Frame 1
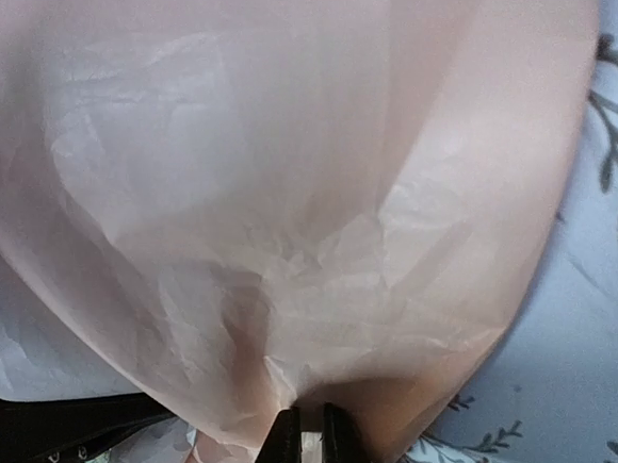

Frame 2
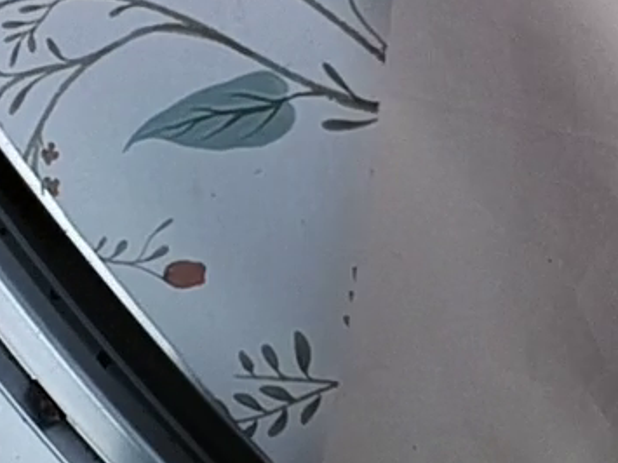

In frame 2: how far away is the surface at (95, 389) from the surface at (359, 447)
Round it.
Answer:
~6 cm
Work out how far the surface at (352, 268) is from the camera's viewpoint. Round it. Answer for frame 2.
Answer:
~12 cm
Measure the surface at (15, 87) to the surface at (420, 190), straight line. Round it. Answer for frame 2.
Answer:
~9 cm
